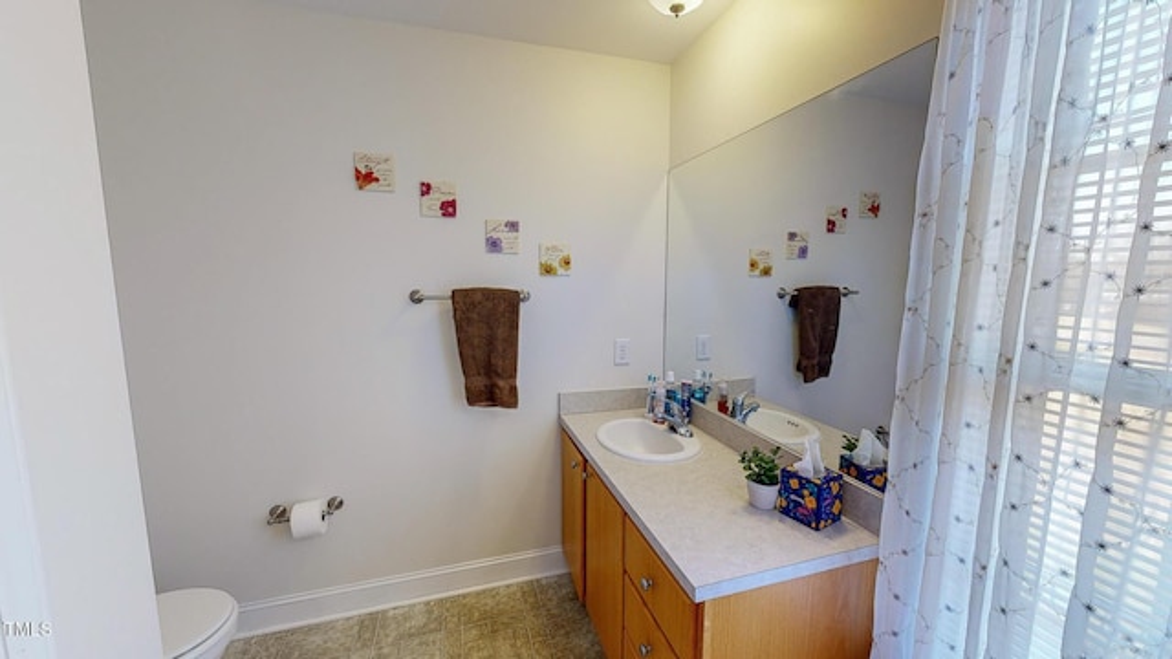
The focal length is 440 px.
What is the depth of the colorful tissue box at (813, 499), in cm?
116.1
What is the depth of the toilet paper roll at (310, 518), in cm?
174.3
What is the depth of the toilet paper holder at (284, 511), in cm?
179.0
